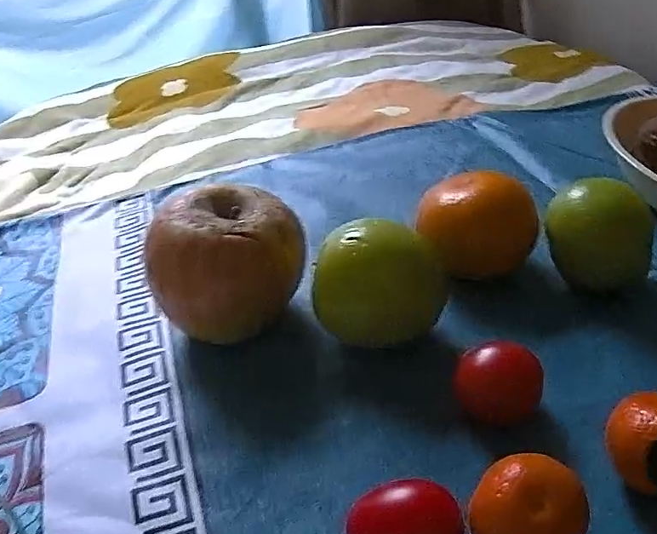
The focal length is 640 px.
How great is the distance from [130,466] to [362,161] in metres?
0.263

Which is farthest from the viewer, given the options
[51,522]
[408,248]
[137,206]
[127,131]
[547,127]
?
[127,131]

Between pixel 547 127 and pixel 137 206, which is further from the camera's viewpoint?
pixel 547 127

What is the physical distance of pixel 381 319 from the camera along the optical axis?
0.810 feet

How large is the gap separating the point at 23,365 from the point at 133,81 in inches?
43.35

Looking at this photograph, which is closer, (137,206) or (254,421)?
(254,421)

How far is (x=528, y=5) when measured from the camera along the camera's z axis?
1541mm

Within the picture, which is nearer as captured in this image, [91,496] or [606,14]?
[91,496]

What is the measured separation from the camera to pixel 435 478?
212 mm

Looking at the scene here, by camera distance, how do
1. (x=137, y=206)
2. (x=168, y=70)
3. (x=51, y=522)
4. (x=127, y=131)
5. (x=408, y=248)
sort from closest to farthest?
(x=51, y=522)
(x=408, y=248)
(x=137, y=206)
(x=127, y=131)
(x=168, y=70)

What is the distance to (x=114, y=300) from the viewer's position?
328 millimetres

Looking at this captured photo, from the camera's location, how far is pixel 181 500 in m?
0.216

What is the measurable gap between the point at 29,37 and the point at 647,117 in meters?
1.499

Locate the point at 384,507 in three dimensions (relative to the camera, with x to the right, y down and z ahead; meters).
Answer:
(0.016, 0.070, 0.177)

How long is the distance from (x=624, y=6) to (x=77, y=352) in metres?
1.349

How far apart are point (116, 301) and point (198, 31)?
1.442m

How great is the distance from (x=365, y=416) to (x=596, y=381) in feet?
0.316

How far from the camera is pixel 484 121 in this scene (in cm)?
46.3

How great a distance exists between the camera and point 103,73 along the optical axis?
5.070ft

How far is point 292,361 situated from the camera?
0.888 feet

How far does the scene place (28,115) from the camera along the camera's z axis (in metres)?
1.208

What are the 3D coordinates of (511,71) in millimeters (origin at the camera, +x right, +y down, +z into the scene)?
(331, -374, 1112)

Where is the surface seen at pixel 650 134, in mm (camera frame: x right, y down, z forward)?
(200, -93, 362)
